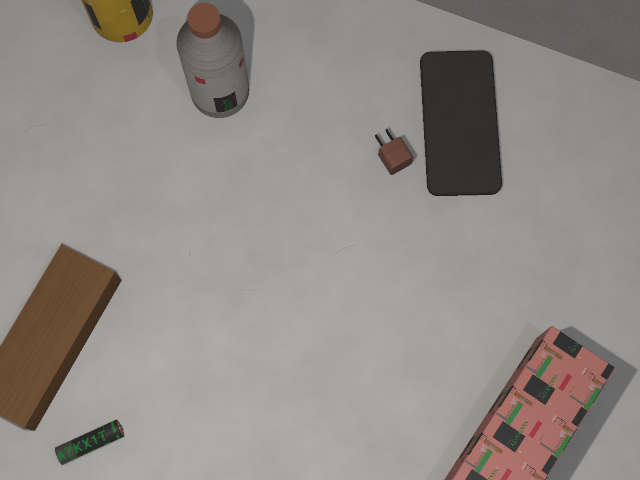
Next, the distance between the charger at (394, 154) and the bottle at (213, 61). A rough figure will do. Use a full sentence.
The distance of the charger at (394, 154) from the bottle at (213, 61) is about 21 cm.
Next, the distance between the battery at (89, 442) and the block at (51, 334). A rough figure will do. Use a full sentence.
The distance of the battery at (89, 442) from the block at (51, 334) is about 11 cm.
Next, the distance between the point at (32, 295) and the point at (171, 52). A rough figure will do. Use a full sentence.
The distance of the point at (32, 295) from the point at (171, 52) is about 30 cm.
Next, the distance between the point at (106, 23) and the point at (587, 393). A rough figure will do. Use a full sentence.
The distance of the point at (106, 23) from the point at (587, 393) is about 61 cm.
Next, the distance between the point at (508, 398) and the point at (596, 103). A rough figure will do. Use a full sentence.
The distance of the point at (508, 398) from the point at (596, 103) is about 35 cm.
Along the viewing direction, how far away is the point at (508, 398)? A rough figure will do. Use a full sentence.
The point at (508, 398) lies at roughly 96 cm from the camera.
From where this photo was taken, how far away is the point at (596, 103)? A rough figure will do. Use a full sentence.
The depth at the point at (596, 103) is 112 cm.
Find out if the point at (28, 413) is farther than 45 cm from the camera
Yes.
